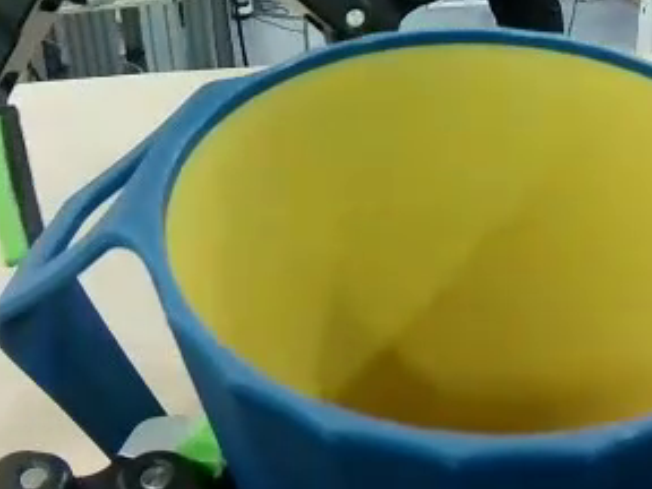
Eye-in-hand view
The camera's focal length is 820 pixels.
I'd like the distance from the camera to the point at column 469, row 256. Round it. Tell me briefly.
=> About 14 cm.
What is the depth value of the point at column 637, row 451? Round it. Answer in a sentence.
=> That's 7 cm.
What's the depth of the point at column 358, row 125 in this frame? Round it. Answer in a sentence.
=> Its depth is about 12 cm.
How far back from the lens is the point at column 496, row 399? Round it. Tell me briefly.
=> Close to 15 cm.
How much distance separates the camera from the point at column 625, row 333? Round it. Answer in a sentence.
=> I'd estimate 13 cm.
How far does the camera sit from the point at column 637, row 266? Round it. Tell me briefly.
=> Estimated at 12 cm.
